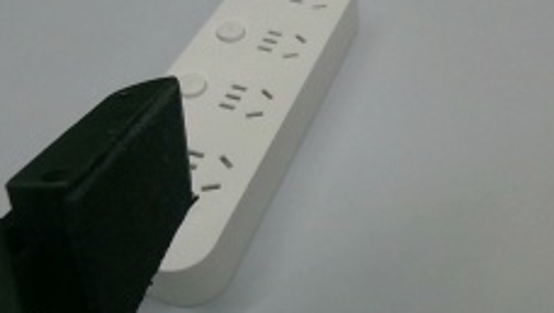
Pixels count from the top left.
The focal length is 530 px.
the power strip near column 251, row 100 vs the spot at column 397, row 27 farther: the spot at column 397, row 27
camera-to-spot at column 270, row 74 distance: 25.9 cm
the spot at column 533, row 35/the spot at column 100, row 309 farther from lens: the spot at column 533, row 35
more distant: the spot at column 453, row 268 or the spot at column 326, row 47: the spot at column 326, row 47
